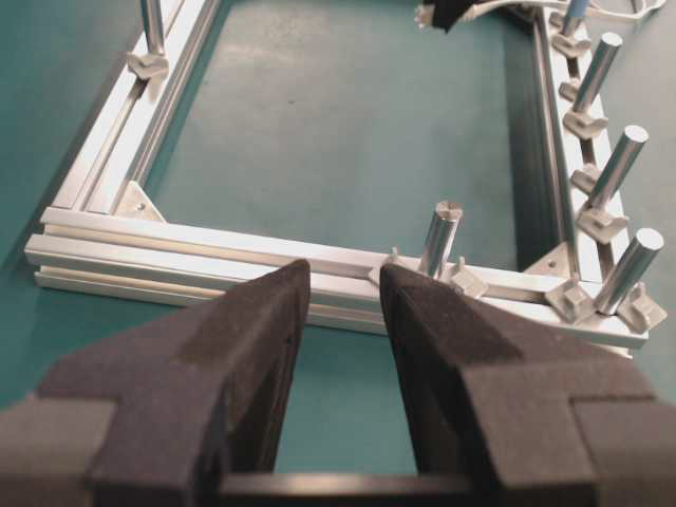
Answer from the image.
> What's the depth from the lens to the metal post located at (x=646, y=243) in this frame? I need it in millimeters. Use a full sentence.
The camera is separated from the metal post located at (x=646, y=243) by 287 millimeters.
